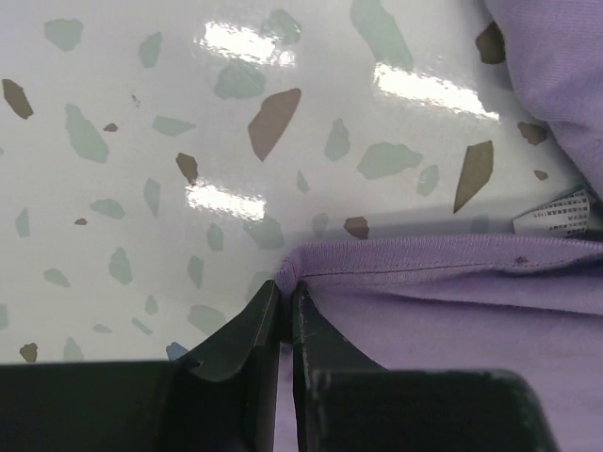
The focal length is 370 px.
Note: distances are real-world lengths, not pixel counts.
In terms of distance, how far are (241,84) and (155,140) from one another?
38 mm

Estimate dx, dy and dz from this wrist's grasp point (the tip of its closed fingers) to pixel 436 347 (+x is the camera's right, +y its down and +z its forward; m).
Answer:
(0.061, 0.024, 0.002)

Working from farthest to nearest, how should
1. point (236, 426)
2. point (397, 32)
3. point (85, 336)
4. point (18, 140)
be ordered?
point (85, 336) → point (18, 140) → point (397, 32) → point (236, 426)

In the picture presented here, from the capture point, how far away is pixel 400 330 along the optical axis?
14.9 cm

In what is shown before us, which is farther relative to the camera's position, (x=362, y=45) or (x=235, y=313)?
(x=235, y=313)

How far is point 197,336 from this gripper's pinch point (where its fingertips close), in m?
0.050

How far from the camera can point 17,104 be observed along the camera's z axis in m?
0.133

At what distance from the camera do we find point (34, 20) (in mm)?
123

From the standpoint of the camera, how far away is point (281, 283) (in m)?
0.135

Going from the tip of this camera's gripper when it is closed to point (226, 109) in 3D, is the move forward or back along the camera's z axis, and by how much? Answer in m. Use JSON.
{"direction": "back", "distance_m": 0.019}

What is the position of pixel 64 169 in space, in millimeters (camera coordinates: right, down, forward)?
(-94, -23, 140)

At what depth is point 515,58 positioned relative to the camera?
0.108m

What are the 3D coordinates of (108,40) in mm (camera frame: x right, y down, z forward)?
(-67, -64, 123)

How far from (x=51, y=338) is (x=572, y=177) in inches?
9.01

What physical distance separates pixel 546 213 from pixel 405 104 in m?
0.066

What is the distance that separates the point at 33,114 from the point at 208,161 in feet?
0.219

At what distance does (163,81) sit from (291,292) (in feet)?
0.283

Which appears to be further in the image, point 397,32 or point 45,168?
point 45,168

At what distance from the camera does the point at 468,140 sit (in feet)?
0.417

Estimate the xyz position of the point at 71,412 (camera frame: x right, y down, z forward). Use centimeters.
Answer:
(-2.0, 1.5, 3.0)

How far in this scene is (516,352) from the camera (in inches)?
5.77

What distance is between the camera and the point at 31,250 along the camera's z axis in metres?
0.154

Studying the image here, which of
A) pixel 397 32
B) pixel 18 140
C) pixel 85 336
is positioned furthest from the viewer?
pixel 85 336

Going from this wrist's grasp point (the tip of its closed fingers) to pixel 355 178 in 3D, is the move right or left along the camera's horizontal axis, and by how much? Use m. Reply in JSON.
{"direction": "right", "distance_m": 0.026}

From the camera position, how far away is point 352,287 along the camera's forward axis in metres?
0.146

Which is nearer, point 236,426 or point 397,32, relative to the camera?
point 236,426

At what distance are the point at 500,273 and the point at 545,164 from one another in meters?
0.042
